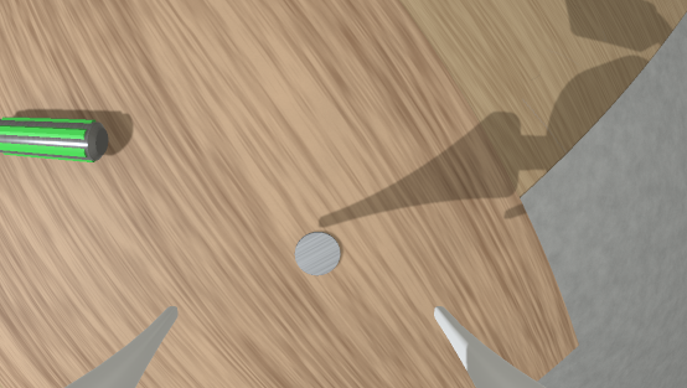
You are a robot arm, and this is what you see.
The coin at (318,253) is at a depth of 0.182 m.
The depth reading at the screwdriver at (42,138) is 0.138 m.
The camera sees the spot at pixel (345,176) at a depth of 0.180 m.
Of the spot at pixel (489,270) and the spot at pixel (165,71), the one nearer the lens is the spot at pixel (165,71).
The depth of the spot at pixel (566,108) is 0.192 m.
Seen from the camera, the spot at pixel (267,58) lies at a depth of 0.167 m.
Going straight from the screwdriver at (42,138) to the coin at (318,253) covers 0.150 m.
